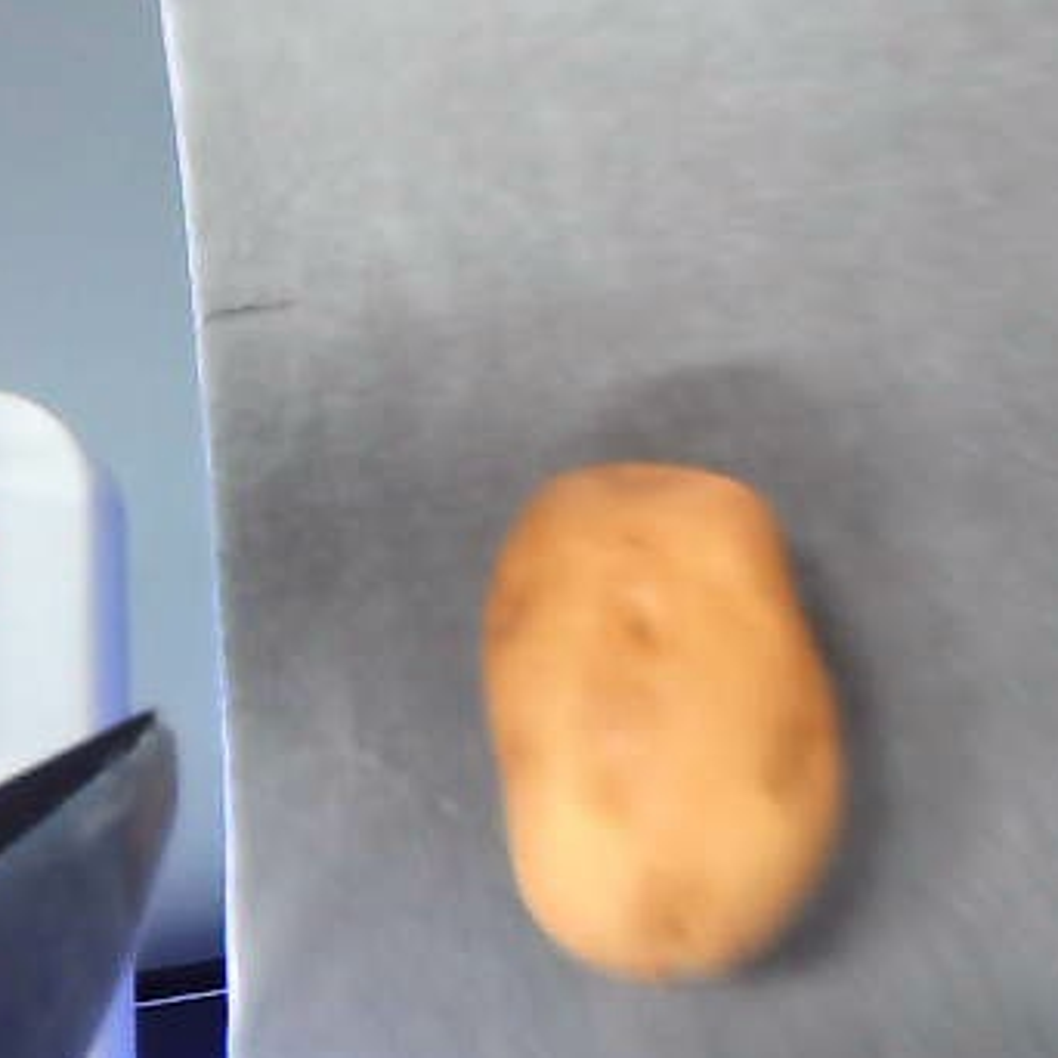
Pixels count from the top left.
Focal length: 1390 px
Q1. How long is the potato seen at <666, 737> please?
[A] 15.7 cm [B] 9.5 cm [C] 3.5 cm [D] 5.7 cm
A1. B

